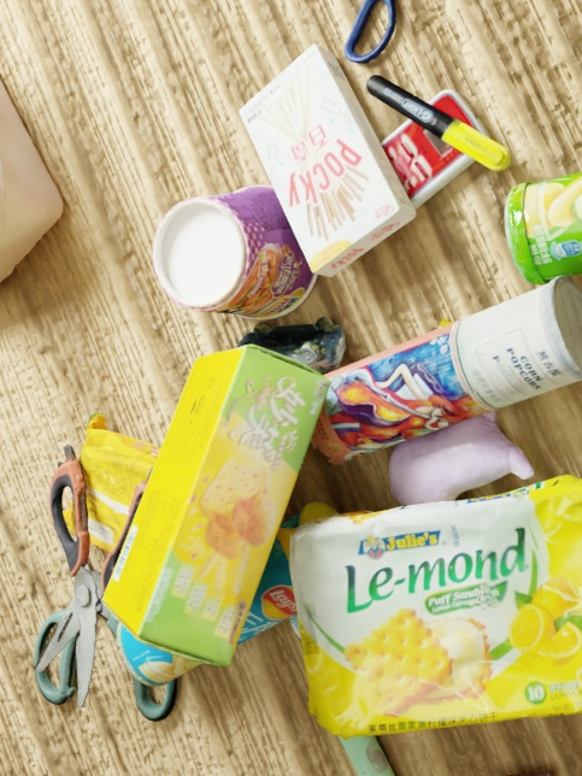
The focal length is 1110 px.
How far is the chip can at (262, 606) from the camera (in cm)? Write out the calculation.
Edge pixels: (118, 644), (337, 513)
Real size across the line of sight ≈ 20.5 cm
Size in the image = √((337 - 118)² + (644 - 513)²) = 255 px
Depth = focal length · real size / size in the image = 1110 · 20.5 / 255 = 89.2 cm
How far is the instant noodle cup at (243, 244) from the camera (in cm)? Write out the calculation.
Edge pixels: (156, 275), (315, 276)
Real size across the line of sight ≈ 12.2 cm
Size in the image = √((315 - 156)² + (276 - 275)²) = 159 px
Depth = focal length · real size / size in the image = 1110 · 12.2 / 159 = 85.2 cm
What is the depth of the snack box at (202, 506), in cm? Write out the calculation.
Edge pixels: (271, 351), (161, 648)
Real size across the line of sight ≈ 23.0 cm
Size in the image = √((271 - 161)² + (648 - 351)²) = 317 px
Depth = focal length · real size / size in the image = 1110 · 23.0 / 317 = 80.5 cm
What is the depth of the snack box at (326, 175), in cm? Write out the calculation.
Edge pixels: (278, 75), (369, 250)
Real size across the line of sight ≈ 14.9 cm
Size in the image = √((369 - 278)² + (250 - 75)²) = 197 px
Depth = focal length · real size / size in the image = 1110 · 14.9 / 197 = 84.0 cm
